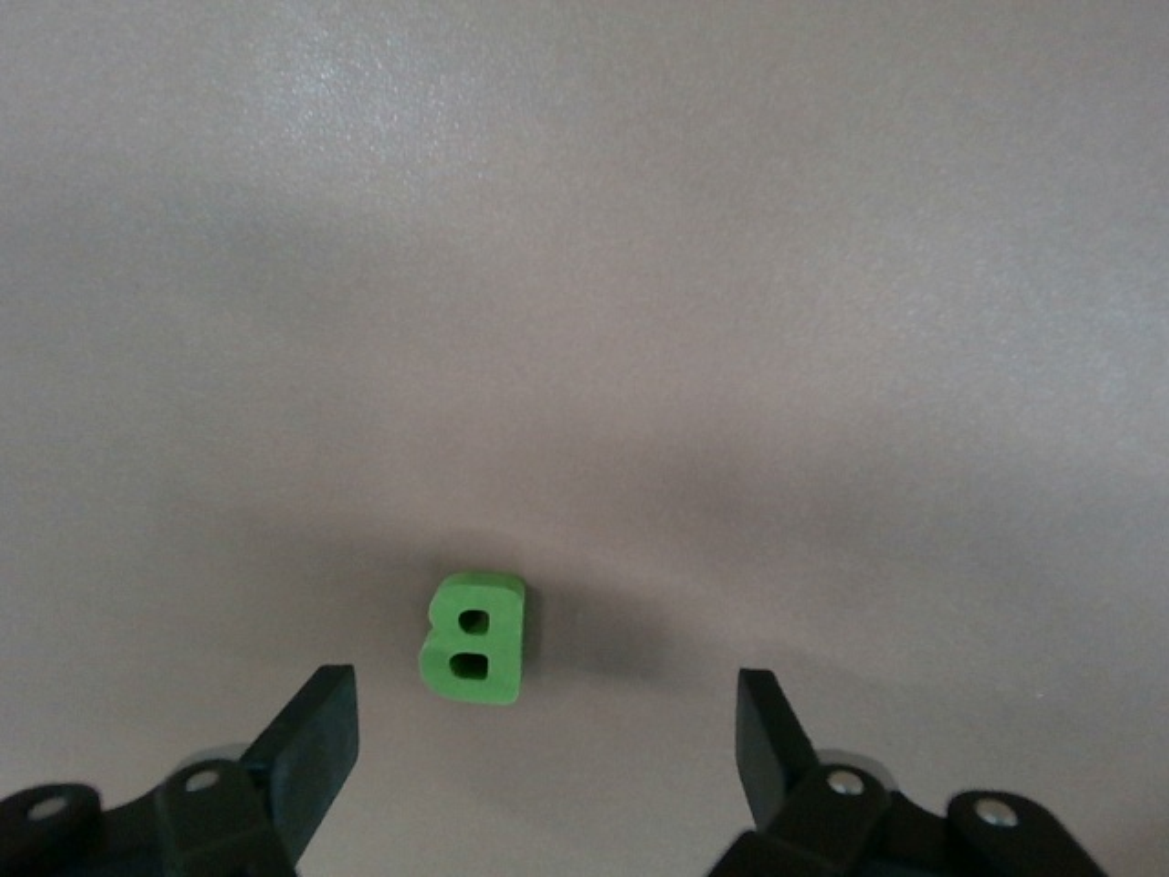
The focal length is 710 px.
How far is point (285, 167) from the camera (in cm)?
15.7
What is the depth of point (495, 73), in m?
0.151
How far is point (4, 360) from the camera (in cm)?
17.0
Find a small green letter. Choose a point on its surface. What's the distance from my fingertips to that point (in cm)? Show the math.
Where the fingertips would meet: at (545, 714), depth ≈ 16.4 cm
Small green letter: at (472, 649), depth ≈ 17.0 cm
Ahead = object depth − fingertip depth = 17.0 − 16.4 = 0.6 cm
Right of the fingertips ≈ -1.8 cm
Down from the fingertips ≈ -1.3 cm
Total distance = √(ahead² + right² + down²) = √(0.6² + (-1.8)² + (-1.3)²) = 2.3 cm
